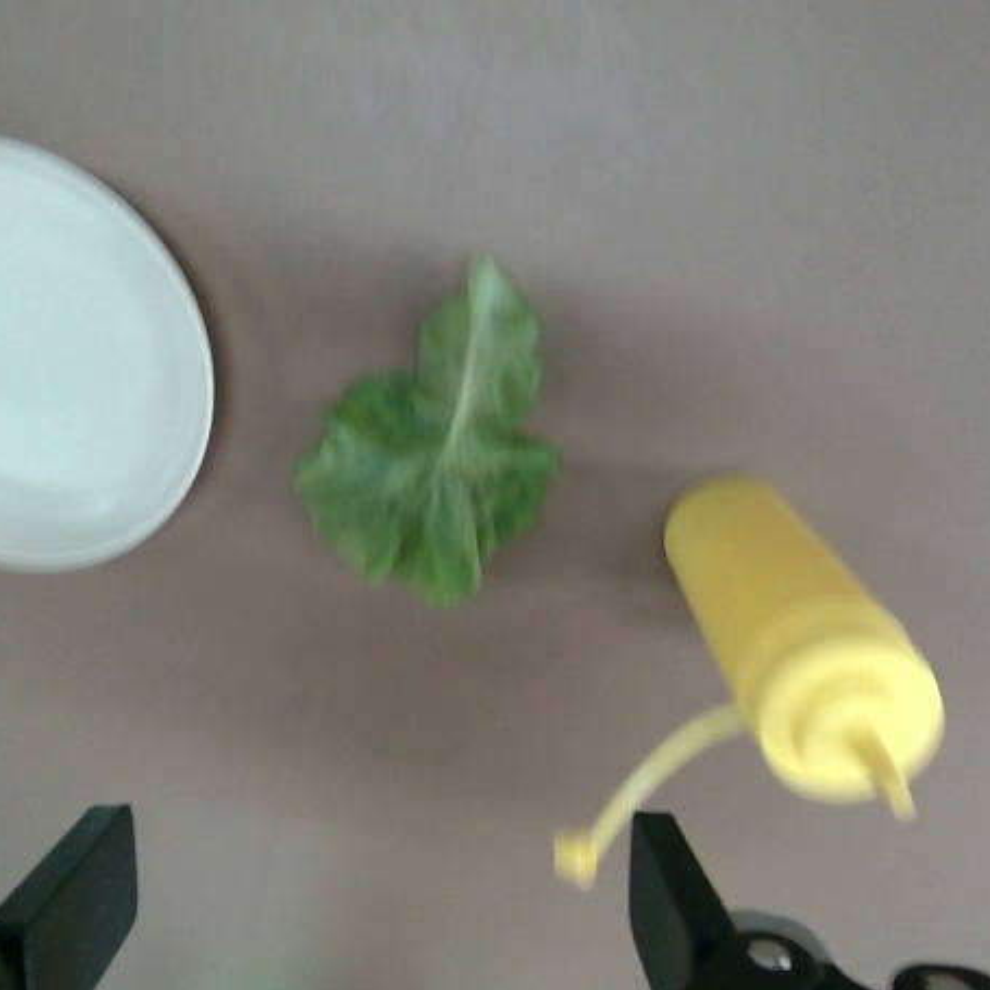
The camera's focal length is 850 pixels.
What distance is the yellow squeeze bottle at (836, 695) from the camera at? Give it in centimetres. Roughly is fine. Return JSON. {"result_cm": 27}
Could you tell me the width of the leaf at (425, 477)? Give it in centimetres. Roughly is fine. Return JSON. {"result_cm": 14}
